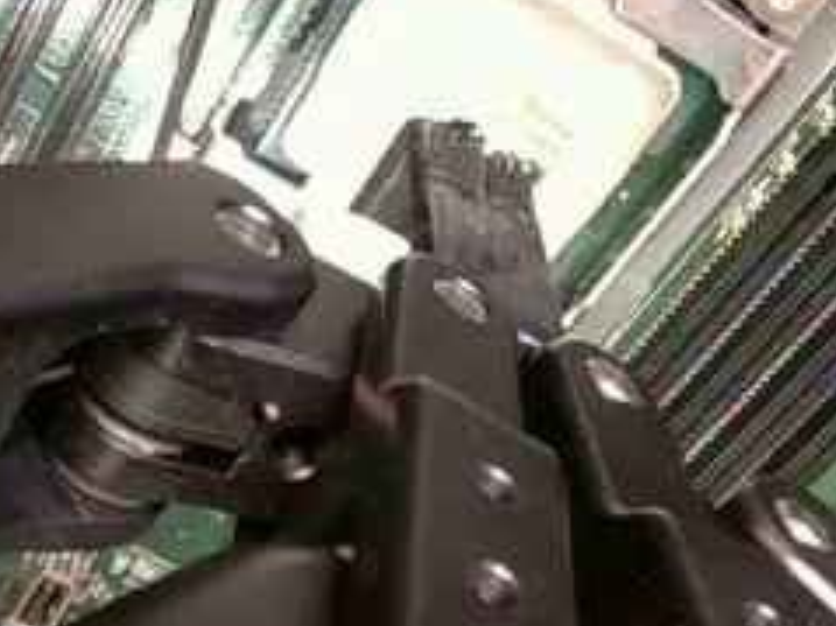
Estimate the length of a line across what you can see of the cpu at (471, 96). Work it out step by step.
Physical size ≈ 4.3 cm
Edges: (351, 18), (612, 188)
Size in the image = √((612 − 351)² + (188 − 18)²) = 311 px
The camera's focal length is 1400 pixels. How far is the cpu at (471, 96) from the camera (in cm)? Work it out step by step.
Depth = focal length × physical size / size in the image = 1400 × 4.3 / 311 = 19.4 cm
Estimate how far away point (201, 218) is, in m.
0.118
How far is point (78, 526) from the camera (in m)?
0.114
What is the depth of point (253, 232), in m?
0.121
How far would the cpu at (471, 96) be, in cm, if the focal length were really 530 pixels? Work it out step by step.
Depth = focal length × physical size / size in the image = 530 × 4.3 / 311 = 7.3 cm
